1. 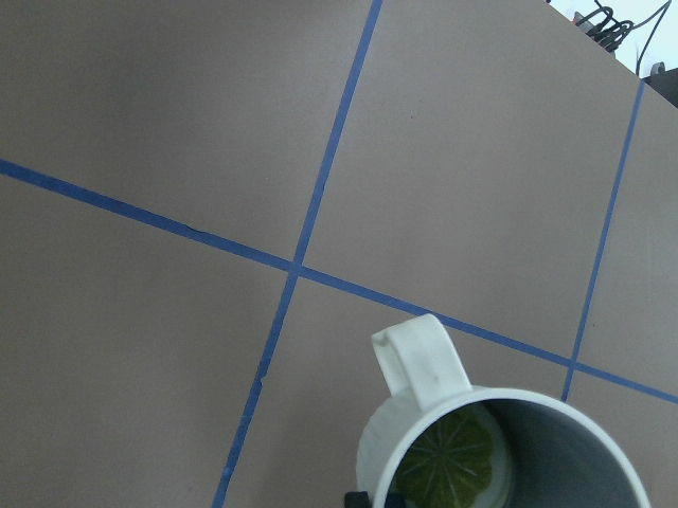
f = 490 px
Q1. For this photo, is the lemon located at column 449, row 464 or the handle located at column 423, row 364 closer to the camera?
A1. The handle.

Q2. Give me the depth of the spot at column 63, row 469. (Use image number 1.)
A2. 369mm.

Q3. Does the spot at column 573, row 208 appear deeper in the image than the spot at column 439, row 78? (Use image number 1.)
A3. Yes.

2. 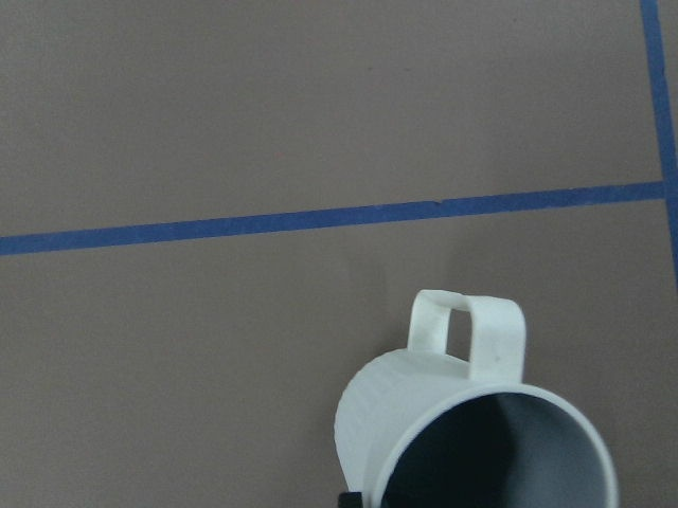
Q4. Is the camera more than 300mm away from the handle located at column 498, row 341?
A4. No.

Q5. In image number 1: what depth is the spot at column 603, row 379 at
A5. 646mm.

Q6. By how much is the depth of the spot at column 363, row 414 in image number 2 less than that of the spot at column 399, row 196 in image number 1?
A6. 309mm.

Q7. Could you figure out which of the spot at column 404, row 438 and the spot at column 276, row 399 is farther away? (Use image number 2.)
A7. The spot at column 276, row 399.

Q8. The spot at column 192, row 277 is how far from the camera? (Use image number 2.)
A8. 267mm.

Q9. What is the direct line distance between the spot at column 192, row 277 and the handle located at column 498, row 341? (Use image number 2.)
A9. 168mm.

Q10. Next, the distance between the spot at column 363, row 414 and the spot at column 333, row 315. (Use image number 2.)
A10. 84mm.

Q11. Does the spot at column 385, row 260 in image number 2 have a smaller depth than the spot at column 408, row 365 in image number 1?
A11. No.

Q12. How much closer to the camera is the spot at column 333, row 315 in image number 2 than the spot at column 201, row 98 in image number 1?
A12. 142mm.

